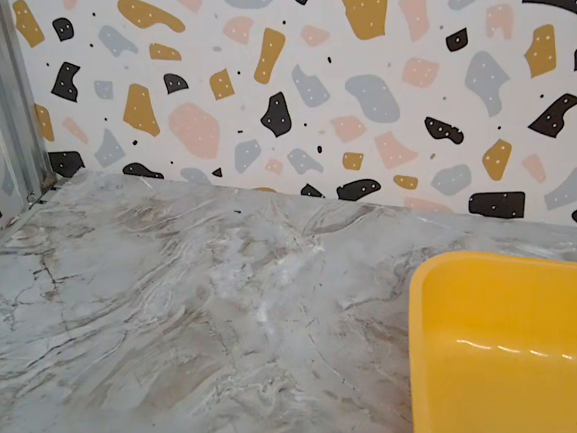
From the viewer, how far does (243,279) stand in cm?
42.4

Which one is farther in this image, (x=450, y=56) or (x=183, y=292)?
(x=450, y=56)

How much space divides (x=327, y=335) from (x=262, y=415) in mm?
84

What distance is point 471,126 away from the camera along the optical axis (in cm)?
49.7

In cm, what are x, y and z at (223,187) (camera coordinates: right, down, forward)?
(-7.4, -2.8, 54.7)

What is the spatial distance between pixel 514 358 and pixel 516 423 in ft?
0.17

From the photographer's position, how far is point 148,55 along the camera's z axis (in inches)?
19.97

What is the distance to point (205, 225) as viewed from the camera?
486mm

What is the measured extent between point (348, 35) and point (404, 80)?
0.07 m

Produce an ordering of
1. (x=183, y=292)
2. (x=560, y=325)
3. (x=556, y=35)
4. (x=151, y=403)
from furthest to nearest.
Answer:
(x=556, y=35)
(x=183, y=292)
(x=560, y=325)
(x=151, y=403)

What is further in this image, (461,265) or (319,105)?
(319,105)

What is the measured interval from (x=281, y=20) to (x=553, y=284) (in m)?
0.31

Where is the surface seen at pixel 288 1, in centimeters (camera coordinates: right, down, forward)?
(-0.2, -18.2, 46.5)

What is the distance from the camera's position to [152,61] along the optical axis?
509 mm

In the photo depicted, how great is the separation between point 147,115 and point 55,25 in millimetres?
119

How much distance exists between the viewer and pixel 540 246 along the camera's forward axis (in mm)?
473

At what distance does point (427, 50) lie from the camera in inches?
18.51

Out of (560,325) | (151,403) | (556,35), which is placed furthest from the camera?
(556,35)

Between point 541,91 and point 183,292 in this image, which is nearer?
point 183,292

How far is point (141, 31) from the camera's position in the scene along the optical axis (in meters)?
0.50

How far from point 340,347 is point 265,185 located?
239mm

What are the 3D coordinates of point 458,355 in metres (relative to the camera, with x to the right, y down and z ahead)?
(0.118, 0.092, 0.344)

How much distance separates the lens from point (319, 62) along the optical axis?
0.49 metres
